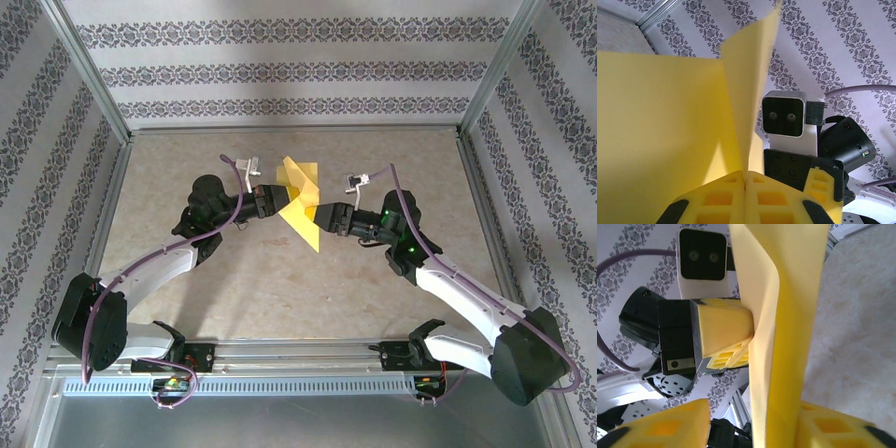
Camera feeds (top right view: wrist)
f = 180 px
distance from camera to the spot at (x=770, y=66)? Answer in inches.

Around 26.4 in

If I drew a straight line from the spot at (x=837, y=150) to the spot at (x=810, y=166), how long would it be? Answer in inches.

Around 3.5 in

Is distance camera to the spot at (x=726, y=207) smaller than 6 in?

Yep

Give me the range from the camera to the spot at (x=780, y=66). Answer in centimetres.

Around 66.4 cm

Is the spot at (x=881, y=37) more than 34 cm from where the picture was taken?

Yep

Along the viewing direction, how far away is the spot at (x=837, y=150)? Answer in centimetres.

Around 23.1 cm

